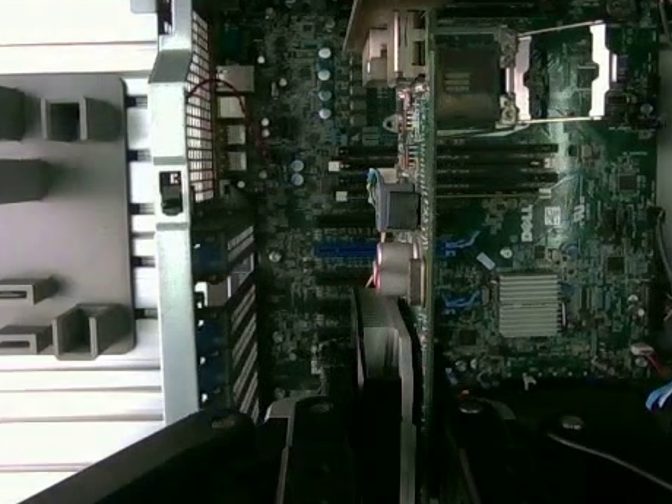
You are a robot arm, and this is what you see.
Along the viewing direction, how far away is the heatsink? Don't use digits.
Four hundred eight millimetres
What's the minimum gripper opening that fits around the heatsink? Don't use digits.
Forty-four millimetres
